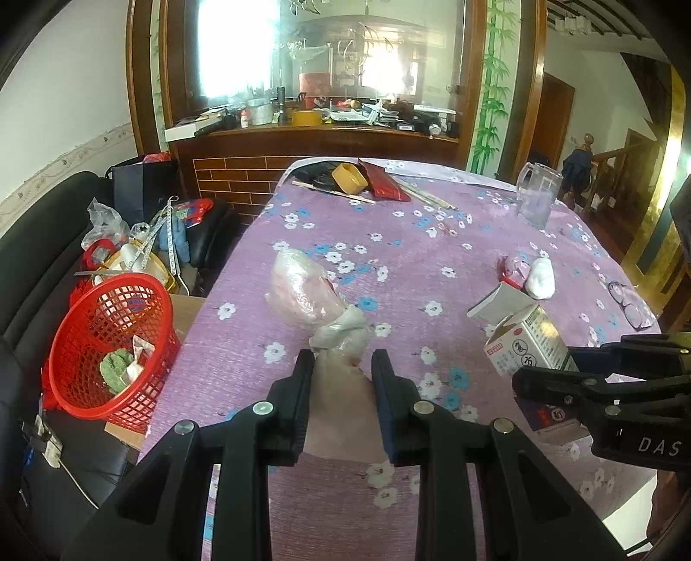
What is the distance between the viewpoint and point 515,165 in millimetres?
821

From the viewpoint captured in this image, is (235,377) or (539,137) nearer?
(235,377)

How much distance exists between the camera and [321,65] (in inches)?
30.20

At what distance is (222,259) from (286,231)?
0.685m

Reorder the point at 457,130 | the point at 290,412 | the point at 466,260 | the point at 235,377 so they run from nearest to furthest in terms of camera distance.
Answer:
1. the point at 290,412
2. the point at 235,377
3. the point at 466,260
4. the point at 457,130

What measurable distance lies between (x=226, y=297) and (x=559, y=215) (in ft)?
2.830

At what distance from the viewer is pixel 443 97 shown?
0.801m

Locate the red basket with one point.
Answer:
(110, 345)

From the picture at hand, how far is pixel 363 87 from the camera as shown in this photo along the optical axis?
2.669 ft

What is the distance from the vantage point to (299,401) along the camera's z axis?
0.084 meters

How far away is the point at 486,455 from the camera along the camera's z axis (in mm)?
60

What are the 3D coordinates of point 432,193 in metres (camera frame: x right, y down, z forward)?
(0.210, -0.225, 0.580)

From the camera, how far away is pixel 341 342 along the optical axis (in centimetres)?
11.8

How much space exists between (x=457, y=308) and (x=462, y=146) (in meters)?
0.785

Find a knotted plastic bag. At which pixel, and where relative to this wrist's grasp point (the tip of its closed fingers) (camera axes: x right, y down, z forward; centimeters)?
(315, 302), offset (-1.2, -2.9, -1.5)

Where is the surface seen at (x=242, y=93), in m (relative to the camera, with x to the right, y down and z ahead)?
(-0.445, -0.856, 0.867)

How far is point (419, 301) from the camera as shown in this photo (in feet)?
1.047

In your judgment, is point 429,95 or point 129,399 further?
point 429,95

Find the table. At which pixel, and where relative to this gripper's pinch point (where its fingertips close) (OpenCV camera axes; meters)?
[432,242], offset (0.147, -0.111, 0.287)

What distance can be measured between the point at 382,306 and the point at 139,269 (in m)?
0.755
